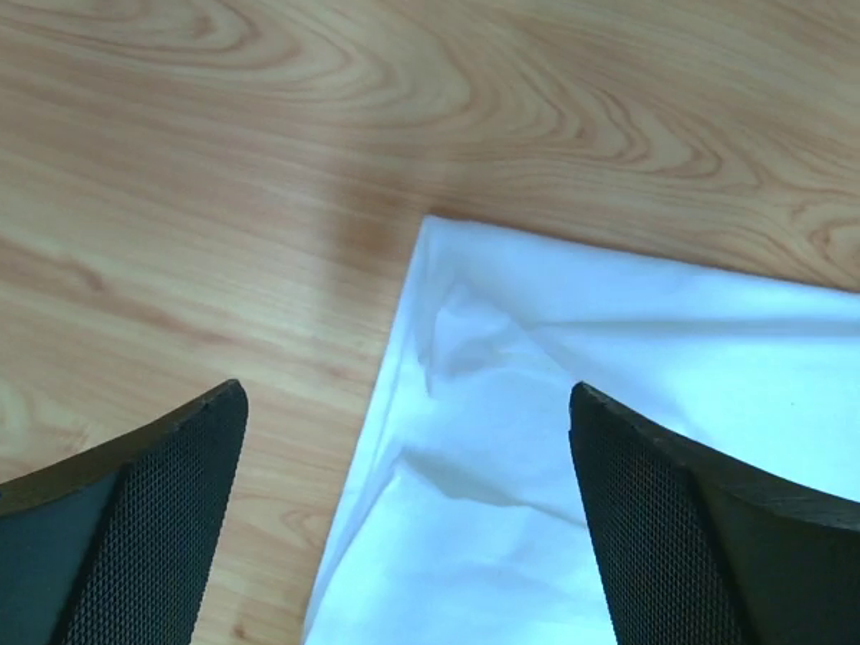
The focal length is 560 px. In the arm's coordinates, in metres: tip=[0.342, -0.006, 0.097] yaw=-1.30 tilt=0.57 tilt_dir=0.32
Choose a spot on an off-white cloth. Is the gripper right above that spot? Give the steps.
Off-white cloth: at (460, 562)
Where the gripper would land: (414, 310)
Gap right in the image ≈ 0.024 m
Gap up in the image ≈ -0.128 m
Image right, in the arm's axes = (cos(yaw), sin(yaw)) = (cos(-1.30), sin(-1.30)) = (0.267, -0.964)
Image up, in the arm's axes = (-sin(yaw), cos(yaw)) = (0.964, 0.267)
Move = gap right · image right + gap up · image up = 0.024 · (0.267, -0.964) + (-0.128) · (0.964, 0.267) = (-0.117, -0.057) m
New position = tip + move = (0.342, -0.006) + (-0.117, -0.057) = (0.225, -0.063) m
Length of the move = √((-0.117)² + (-0.057)²) = 0.130 m
Lined up (within 0.02 m)? 0.130 ≥ 0.02, so no
